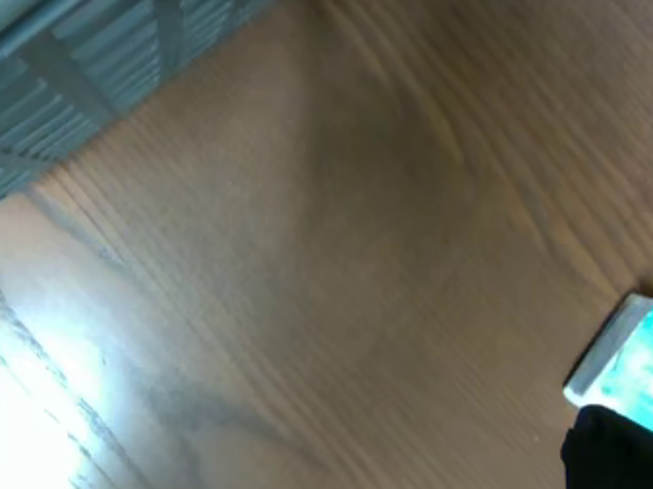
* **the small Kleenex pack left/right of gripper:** right
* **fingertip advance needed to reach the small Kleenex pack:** 20.6 centimeters
